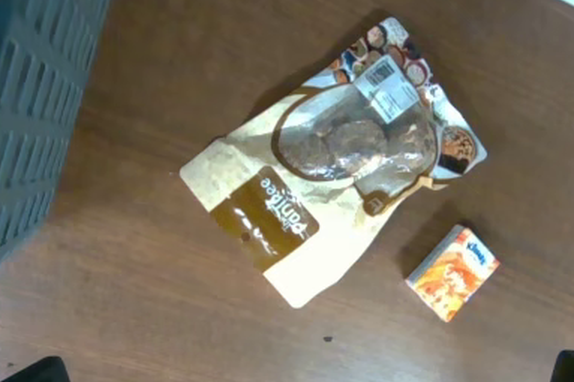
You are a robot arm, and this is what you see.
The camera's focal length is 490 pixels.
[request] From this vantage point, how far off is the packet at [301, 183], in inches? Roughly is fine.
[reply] 16 in
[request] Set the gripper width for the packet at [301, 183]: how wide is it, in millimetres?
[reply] 138 mm
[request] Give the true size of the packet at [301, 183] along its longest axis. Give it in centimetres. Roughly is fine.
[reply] 22 cm
